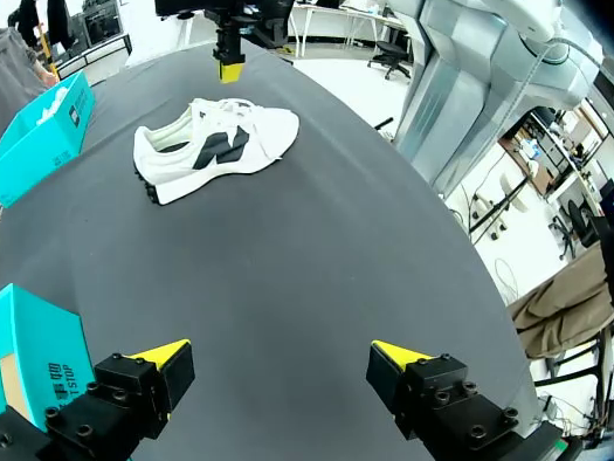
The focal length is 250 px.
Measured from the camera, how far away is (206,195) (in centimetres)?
36.2

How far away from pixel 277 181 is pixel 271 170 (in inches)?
1.11

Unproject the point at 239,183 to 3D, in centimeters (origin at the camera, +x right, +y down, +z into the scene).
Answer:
(-10.8, -7.8, 38.3)

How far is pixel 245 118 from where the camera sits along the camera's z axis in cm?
35.2

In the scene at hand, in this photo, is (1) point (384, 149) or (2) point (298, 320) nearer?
(2) point (298, 320)

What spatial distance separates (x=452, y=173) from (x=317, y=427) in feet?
2.751

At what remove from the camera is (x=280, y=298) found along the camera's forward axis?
299 millimetres

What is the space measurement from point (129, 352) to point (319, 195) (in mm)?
361

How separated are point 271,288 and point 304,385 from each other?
129 mm

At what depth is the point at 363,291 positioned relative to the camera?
0.320 meters

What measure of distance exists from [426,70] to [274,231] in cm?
74.2

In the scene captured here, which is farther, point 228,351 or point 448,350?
point 448,350

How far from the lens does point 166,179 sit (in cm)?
32.0

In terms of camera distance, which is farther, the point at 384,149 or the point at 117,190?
the point at 384,149

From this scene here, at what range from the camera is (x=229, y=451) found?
18.8 cm

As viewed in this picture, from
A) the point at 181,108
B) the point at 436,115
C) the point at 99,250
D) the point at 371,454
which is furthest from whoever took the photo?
the point at 436,115

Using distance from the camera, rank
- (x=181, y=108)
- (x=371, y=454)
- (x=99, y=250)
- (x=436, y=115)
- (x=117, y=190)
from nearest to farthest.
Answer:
(x=371, y=454) < (x=99, y=250) < (x=117, y=190) < (x=181, y=108) < (x=436, y=115)

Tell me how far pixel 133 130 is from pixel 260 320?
19.90 inches

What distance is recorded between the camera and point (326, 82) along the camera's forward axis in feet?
7.240

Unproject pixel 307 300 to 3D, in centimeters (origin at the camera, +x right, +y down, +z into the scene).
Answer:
(0.1, 8.8, 30.3)

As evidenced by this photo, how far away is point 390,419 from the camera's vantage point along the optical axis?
235 mm

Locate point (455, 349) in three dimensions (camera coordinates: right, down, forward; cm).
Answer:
(23.2, 17.2, 29.4)

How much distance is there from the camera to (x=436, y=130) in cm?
64.8
